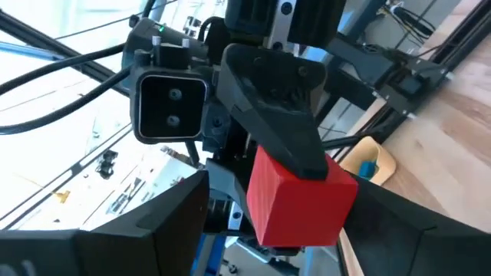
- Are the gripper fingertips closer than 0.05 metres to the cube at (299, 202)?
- yes
